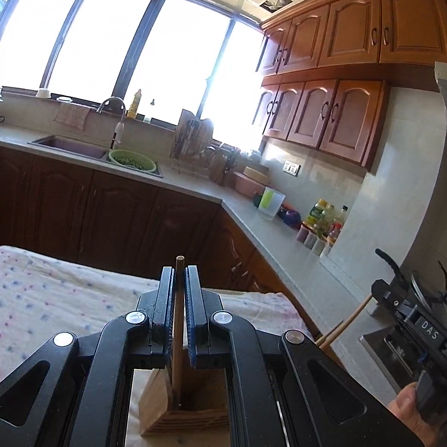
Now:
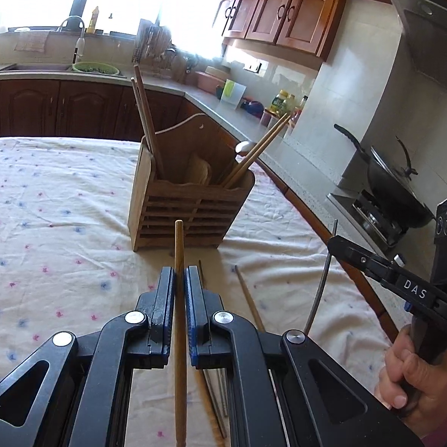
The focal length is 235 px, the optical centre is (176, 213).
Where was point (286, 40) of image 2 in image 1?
[330, 145]
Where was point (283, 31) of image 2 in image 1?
[327, 134]
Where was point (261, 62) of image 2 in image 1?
[301, 163]
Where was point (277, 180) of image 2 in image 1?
[309, 323]
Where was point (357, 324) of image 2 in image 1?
out of view
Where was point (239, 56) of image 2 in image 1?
[278, 154]
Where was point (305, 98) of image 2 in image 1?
[344, 208]
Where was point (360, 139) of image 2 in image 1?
[400, 264]
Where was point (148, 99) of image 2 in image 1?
[183, 203]
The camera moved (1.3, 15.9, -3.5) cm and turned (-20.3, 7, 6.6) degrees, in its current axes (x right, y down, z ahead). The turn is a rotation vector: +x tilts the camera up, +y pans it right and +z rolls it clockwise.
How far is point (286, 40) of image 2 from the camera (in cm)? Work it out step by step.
Same point in image 1: (330, 145)
Lens distortion: too large to triangulate
Depth by eye ≈ 82.9 cm
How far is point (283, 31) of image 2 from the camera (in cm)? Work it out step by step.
Same point in image 1: (327, 134)
Lens distortion: too large to triangulate
Depth by eye ≈ 83.0 cm
